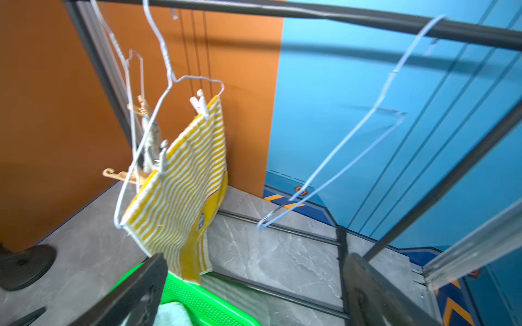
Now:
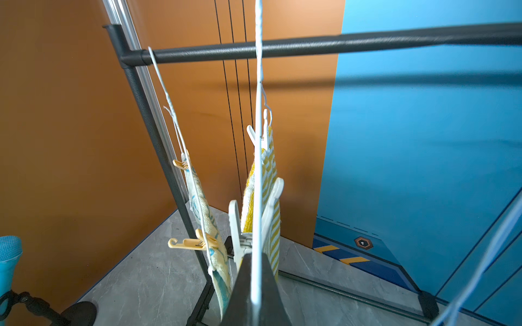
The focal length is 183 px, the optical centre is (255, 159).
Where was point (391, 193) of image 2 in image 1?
[321, 149]
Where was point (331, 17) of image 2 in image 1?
out of view
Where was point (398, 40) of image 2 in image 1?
[298, 11]
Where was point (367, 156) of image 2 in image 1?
[305, 117]
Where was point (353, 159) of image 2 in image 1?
[294, 119]
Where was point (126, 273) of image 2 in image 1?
[85, 220]
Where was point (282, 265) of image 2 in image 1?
[236, 211]
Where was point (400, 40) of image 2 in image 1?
[298, 11]
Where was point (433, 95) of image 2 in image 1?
[352, 66]
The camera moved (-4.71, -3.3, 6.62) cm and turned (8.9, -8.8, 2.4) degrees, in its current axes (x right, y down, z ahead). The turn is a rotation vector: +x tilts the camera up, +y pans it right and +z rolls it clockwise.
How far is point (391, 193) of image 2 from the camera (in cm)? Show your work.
Same point in image 1: (321, 149)
Lens distortion: small
With the camera's turn undone = (321, 149) rotated by (-8.9, 8.8, -2.4) degrees = (355, 174)
Disparity in x = 355 - 391 = -36 px
Pixels from centre = 355 - 255 = 100 px
Depth = (focal length * move right - pixels from centre * move ahead) / disparity = (183 * (-4.71) - 100 * 6.62) / (-36) = (-861.93 - 662) / (-36) = -1523.93 / (-36) = 42.3 cm
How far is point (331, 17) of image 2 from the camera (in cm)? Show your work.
Same point in image 1: out of view, so can't triangulate
Depth: about 32.7 cm
